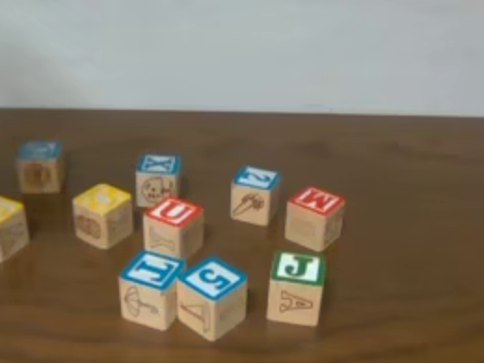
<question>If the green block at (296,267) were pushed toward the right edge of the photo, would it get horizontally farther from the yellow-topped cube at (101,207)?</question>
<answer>Yes.</answer>
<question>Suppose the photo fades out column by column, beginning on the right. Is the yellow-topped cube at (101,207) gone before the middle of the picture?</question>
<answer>No.</answer>
